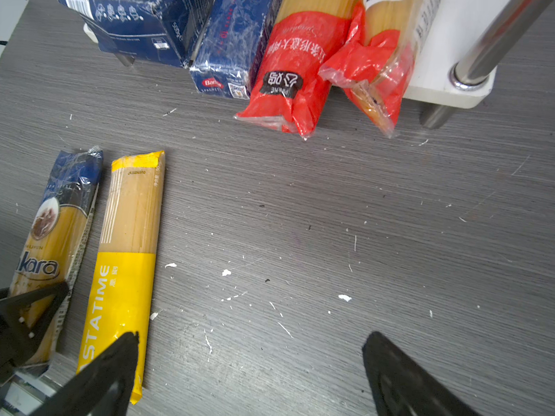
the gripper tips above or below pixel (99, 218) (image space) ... Below.
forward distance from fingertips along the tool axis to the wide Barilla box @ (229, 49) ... 20.2 centimetres.
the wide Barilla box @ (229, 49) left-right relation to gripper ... Left.
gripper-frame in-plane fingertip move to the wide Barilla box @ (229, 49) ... 1.9 centimetres to the left, then 11.5 centimetres up.
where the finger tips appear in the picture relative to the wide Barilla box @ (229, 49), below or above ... Below.
